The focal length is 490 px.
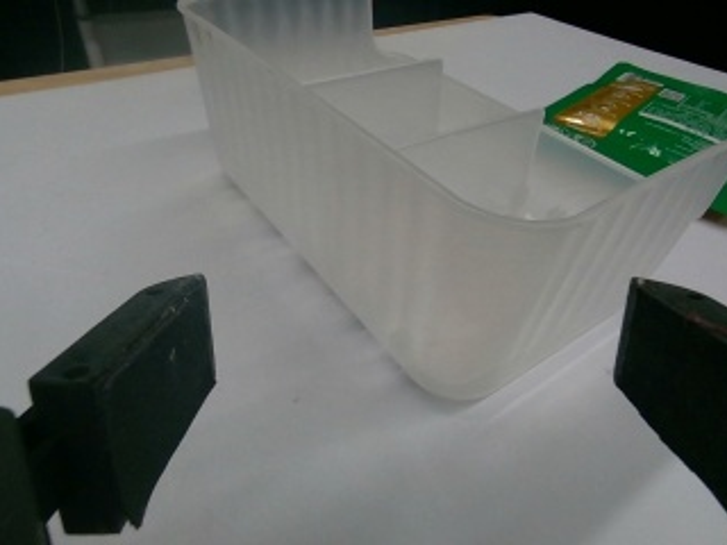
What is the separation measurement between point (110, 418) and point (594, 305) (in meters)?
0.18

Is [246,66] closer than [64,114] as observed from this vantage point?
Yes

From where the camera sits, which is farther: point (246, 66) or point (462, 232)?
point (246, 66)

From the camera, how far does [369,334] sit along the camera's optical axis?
21.3 centimetres

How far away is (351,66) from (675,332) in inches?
11.07

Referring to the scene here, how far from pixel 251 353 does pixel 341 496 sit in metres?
0.07

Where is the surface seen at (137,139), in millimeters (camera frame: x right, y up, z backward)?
(-149, 88, -326)

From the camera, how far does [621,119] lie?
381 mm

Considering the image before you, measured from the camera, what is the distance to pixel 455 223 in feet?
0.42

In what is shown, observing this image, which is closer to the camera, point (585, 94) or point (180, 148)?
point (180, 148)

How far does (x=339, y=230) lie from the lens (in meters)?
0.19

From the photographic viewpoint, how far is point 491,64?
1.607 ft

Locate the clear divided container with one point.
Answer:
[421,214]

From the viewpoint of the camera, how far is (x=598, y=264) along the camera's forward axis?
0.16m

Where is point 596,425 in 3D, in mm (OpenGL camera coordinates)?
(89, -59, -187)

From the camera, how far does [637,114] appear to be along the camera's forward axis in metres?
0.39

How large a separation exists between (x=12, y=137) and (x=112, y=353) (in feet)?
1.09

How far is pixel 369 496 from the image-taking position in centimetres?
16.1
